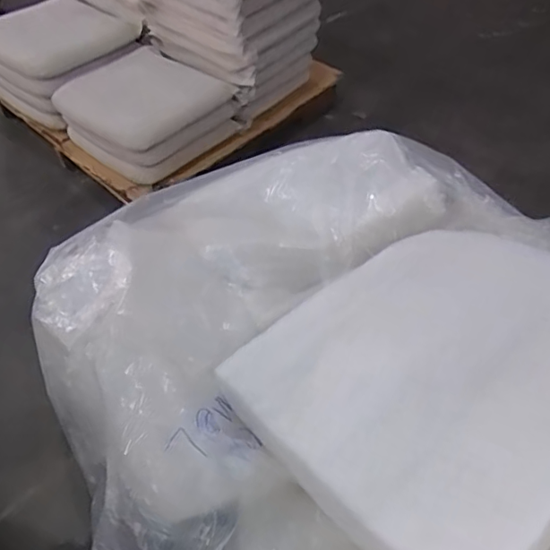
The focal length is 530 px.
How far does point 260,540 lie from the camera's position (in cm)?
78.7

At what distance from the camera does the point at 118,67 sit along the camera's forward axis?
1.77 metres

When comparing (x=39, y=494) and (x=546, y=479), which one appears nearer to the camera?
(x=546, y=479)

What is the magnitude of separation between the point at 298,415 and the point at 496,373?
1.005ft

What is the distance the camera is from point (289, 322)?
947 millimetres

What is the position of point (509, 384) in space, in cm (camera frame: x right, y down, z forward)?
(34.5, 16.2, 78.0)

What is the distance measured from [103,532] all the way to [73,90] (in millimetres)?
1393

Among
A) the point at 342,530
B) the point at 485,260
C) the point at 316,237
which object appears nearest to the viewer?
the point at 342,530

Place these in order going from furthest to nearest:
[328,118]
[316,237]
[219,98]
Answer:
[328,118] → [219,98] → [316,237]

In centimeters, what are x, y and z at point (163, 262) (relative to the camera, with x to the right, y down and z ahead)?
(-22.1, -2.6, 104.8)

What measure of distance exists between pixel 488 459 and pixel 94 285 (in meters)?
0.69

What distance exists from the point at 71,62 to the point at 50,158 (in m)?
0.35

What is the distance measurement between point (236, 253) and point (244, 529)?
0.53 metres

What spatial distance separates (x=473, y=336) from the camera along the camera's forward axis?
85.3 centimetres

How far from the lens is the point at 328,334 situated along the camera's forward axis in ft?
3.02

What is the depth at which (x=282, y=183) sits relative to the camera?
4.114 feet

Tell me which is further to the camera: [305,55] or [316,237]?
[305,55]

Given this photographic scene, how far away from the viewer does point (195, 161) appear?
1626mm

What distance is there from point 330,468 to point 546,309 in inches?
16.47

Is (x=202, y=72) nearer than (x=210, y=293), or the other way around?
(x=210, y=293)

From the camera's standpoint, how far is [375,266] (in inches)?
40.37

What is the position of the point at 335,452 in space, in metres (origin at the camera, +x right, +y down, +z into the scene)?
(0.089, 0.261, 0.777)

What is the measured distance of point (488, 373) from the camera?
80.3 centimetres
